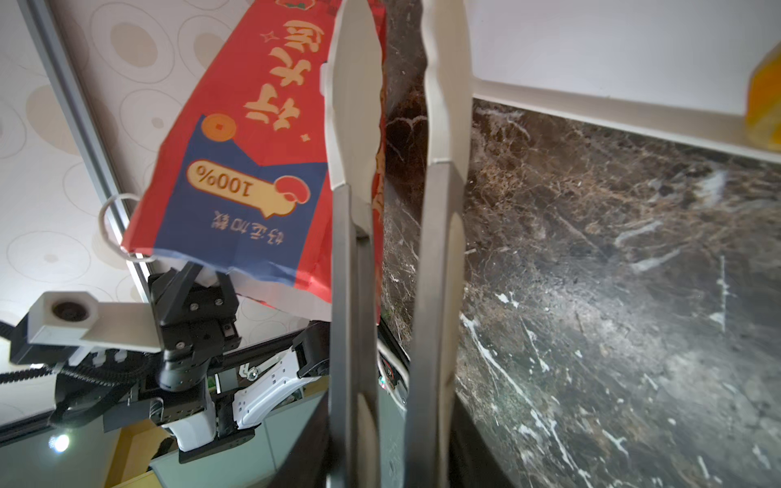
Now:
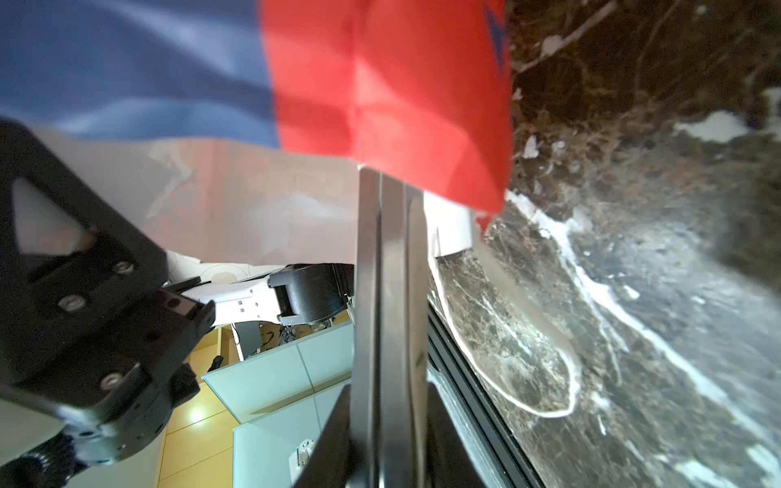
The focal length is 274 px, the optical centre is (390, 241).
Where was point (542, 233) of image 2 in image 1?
[464, 324]
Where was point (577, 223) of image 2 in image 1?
[475, 322]
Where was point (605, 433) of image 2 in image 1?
[498, 424]
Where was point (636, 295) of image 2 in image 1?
[496, 354]
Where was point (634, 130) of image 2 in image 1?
[486, 291]
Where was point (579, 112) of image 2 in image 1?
[471, 279]
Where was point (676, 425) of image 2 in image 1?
[515, 410]
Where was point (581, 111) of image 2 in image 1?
[471, 279]
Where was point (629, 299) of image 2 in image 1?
[495, 356]
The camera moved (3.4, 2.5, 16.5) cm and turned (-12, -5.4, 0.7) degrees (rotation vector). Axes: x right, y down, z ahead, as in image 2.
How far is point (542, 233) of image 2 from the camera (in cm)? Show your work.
Same point in image 1: (464, 324)
Lens distortion: small
Corrected for the turn = (464, 324) rotated by (12, 5.4, -0.7) degrees = (490, 265)
Parallax in x = 490 − 542 = -52 px
Pixels from centre = 490 − 390 = 100 px
Depth = (focal length × move right − pixels from centre × move ahead) / parallax = (274 × 3.4 − 100 × 16.5) / (-52) = (931.6 − 1650) / (-52) = -718.4 / (-52) = 13.8 cm
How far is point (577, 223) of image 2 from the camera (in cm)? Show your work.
Same point in image 1: (475, 322)
Lens distortion: small
Corrected for the turn = (475, 322) rotated by (12, 5.4, -0.7) degrees = (501, 263)
Parallax in x = 501 − 577 = -76 px
Pixels from centre = 501 − 390 = 111 px
Depth = (focal length × move right − pixels from centre × move ahead) / parallax = (274 × 3.4 − 111 × 16.5) / (-76) = (931.6 − 1831.5) / (-76) = -899.9 / (-76) = 11.8 cm
